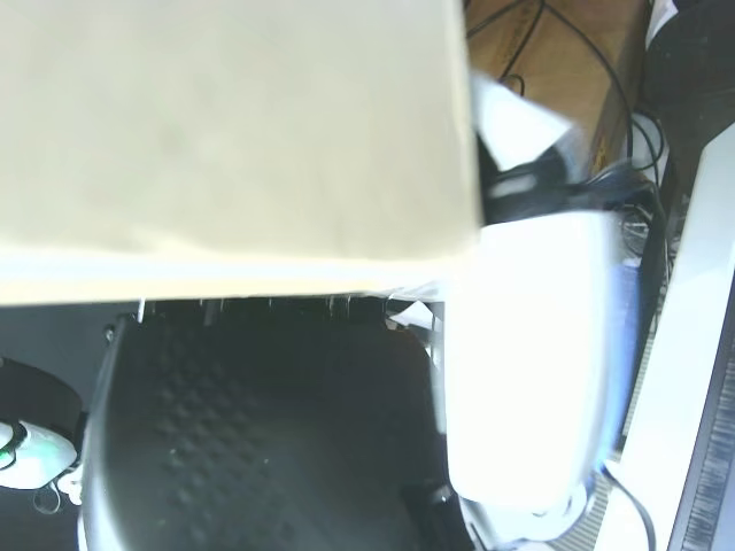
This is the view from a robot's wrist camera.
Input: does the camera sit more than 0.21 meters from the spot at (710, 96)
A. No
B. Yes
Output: B. Yes
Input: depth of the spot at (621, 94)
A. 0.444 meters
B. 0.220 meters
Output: A. 0.444 meters
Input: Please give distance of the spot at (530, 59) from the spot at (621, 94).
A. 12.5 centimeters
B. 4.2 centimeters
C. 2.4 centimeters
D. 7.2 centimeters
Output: A. 12.5 centimeters
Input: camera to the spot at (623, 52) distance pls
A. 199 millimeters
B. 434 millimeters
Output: B. 434 millimeters
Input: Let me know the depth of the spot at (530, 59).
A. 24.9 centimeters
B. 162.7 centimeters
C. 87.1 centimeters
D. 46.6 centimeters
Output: D. 46.6 centimeters
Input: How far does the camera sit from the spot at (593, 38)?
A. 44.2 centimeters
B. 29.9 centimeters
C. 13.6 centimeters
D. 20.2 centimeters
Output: A. 44.2 centimeters
